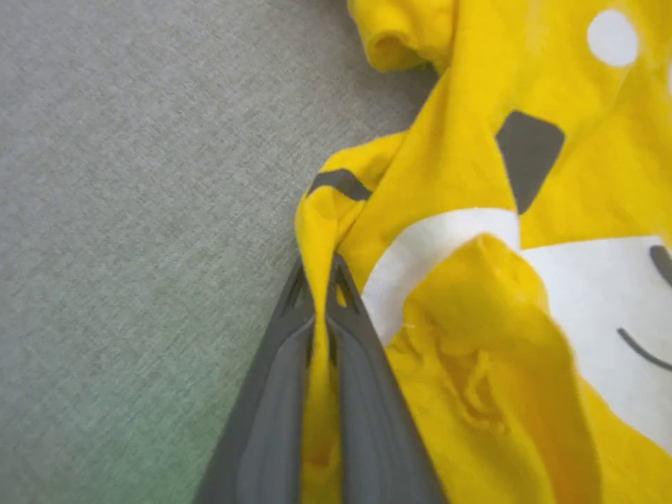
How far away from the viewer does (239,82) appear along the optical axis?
10.5 centimetres

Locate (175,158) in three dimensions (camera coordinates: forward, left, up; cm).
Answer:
(9.7, 4.8, 2.8)

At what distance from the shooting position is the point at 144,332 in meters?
0.086

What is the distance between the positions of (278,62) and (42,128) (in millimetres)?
78

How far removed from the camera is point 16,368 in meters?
0.081

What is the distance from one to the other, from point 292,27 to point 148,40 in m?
0.049

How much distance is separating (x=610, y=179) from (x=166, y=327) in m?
0.150

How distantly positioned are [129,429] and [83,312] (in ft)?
0.107

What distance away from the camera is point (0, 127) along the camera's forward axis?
96 mm

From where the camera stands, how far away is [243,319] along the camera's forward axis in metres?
0.089

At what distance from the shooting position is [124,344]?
0.278 feet

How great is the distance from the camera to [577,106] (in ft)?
0.374

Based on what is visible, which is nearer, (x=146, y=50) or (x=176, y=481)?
(x=176, y=481)

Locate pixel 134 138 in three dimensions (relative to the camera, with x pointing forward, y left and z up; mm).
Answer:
(98, 62, 35)

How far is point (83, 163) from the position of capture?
0.095 metres

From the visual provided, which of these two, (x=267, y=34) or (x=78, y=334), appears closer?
(x=78, y=334)

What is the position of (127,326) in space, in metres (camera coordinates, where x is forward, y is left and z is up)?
(0.086, 0.055, -0.020)

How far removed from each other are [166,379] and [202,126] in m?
0.073

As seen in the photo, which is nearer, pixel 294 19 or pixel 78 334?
pixel 78 334

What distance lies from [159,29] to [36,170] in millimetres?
62

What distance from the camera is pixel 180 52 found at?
107mm
